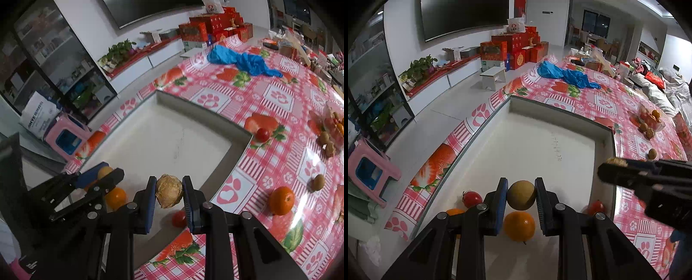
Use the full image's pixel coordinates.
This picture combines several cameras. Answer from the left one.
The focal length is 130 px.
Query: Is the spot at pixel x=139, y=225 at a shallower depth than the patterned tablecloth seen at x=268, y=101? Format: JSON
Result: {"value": true}
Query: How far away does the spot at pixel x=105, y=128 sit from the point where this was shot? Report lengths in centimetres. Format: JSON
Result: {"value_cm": 26.3}
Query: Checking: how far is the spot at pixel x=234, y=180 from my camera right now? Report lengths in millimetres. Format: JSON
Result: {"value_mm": 167}
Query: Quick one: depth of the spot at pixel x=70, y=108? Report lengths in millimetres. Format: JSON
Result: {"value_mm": 1064}
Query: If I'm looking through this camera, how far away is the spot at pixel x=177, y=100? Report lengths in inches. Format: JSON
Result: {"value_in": 9.3}
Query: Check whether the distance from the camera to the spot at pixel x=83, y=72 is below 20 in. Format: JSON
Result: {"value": false}
